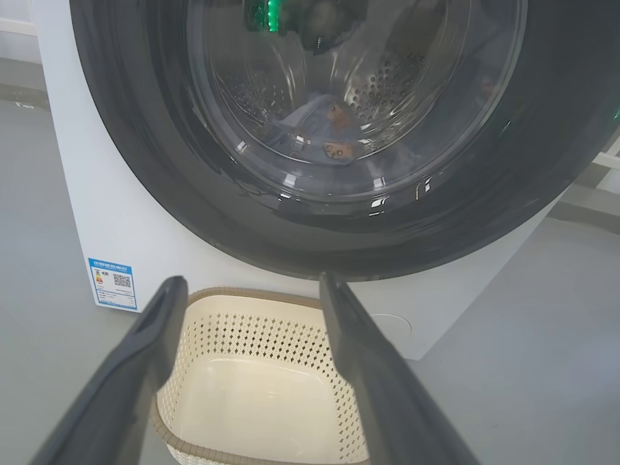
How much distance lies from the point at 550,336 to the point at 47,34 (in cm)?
101.8

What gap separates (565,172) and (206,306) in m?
0.435

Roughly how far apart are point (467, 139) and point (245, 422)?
455 millimetres

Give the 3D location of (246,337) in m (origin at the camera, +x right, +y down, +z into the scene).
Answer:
(-0.102, 0.169, 0.523)

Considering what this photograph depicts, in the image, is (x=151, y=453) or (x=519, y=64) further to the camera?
(x=151, y=453)

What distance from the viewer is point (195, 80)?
1.038 ft

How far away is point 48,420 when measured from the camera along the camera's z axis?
0.382 m

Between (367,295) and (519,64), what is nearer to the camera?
(519,64)

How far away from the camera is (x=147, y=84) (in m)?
0.285

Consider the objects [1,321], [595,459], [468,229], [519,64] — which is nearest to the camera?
[519,64]

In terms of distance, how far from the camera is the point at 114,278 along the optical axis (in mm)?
469

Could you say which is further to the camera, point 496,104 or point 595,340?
point 595,340

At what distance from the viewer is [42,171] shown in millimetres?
725

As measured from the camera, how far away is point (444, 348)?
0.672 meters

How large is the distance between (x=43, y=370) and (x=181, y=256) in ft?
0.879

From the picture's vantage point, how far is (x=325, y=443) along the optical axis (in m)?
0.475

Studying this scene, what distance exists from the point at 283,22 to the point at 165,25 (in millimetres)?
106

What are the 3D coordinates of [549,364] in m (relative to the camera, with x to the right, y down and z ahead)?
(0.475, 0.262, 0.715)

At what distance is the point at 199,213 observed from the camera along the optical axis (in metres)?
0.355

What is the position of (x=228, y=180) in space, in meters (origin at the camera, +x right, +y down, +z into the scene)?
(-0.088, -0.056, 0.349)

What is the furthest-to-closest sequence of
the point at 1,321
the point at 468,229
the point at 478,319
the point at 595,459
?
1. the point at 478,319
2. the point at 595,459
3. the point at 1,321
4. the point at 468,229

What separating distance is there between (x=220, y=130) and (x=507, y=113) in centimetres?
27.1

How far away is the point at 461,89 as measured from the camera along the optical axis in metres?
0.318
